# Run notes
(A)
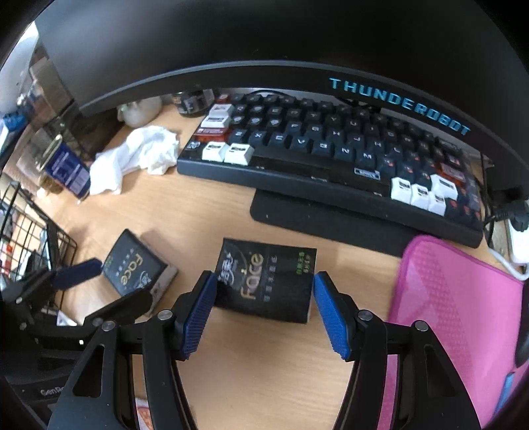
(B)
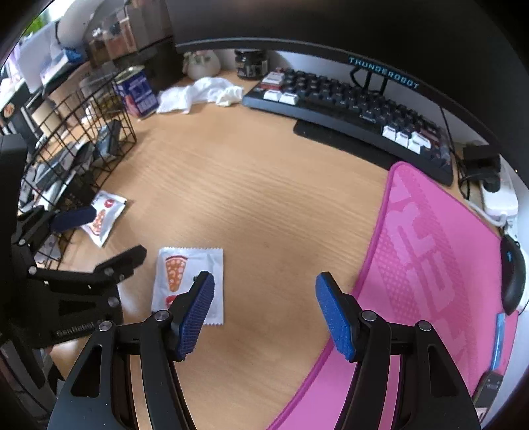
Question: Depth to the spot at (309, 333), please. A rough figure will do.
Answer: 124 millimetres

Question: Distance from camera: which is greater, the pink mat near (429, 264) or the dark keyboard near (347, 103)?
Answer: The dark keyboard

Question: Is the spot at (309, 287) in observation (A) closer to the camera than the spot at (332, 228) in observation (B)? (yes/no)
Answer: Yes

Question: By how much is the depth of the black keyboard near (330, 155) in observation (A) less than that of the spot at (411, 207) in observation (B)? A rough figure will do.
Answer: 22 millimetres

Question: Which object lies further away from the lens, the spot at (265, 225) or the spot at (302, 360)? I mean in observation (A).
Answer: The spot at (265, 225)

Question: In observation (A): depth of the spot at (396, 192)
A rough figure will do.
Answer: 126 millimetres

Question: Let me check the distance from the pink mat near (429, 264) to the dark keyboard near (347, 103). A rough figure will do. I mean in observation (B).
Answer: 212 millimetres

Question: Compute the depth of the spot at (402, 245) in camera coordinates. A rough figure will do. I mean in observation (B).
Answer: 147 millimetres

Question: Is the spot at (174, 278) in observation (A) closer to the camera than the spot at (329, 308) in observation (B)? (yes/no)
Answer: No

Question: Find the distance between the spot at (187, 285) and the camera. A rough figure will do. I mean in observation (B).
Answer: 143 millimetres

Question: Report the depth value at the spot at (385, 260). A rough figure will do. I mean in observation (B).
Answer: 142 millimetres

